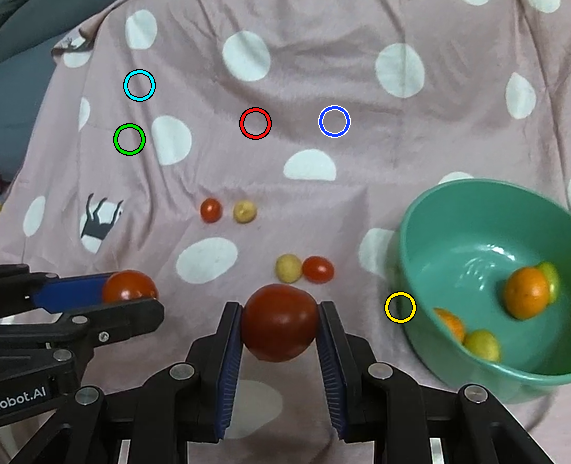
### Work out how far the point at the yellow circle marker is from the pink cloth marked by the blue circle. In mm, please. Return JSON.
{"value_mm": 263}

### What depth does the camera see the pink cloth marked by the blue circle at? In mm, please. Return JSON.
{"value_mm": 400}

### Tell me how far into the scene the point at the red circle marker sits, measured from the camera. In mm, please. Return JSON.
{"value_mm": 421}

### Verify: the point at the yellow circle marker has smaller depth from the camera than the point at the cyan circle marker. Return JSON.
{"value": true}

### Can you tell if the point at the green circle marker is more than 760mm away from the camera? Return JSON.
{"value": false}

